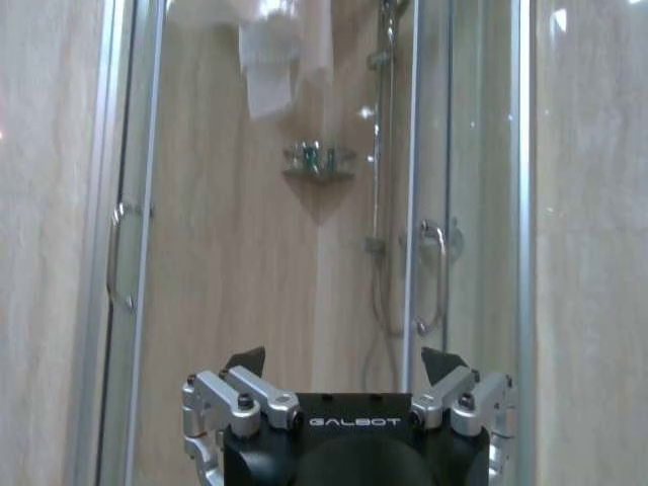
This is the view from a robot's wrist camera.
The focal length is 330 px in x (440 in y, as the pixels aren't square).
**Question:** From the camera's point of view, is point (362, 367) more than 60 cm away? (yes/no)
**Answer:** yes

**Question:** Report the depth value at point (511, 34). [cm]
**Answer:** It's about 86.1 cm away.

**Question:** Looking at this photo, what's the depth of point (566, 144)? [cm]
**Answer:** Roughly 82.1 cm from the viewpoint.

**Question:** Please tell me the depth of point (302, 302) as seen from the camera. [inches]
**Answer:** 57.3 in.

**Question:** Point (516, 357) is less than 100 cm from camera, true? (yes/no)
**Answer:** yes

